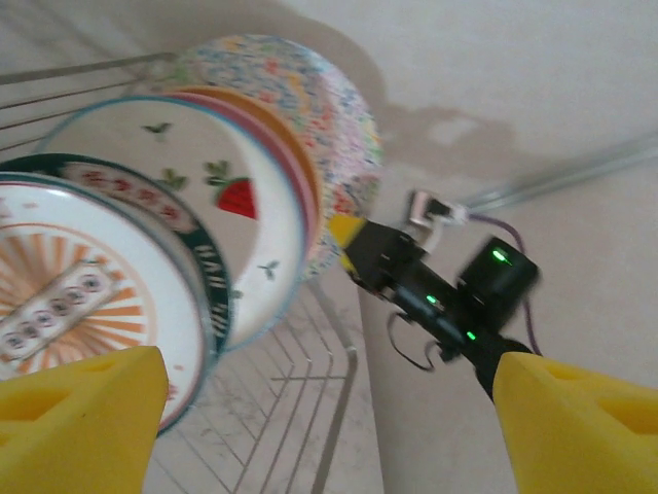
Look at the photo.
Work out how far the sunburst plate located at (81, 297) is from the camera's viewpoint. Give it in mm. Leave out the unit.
228

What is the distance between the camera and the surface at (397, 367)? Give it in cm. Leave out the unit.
80

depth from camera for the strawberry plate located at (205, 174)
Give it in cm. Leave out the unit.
29

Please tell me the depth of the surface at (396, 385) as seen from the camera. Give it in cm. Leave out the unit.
79

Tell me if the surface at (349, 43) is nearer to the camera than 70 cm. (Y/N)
Y

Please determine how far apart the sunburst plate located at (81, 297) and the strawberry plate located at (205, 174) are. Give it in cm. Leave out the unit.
12

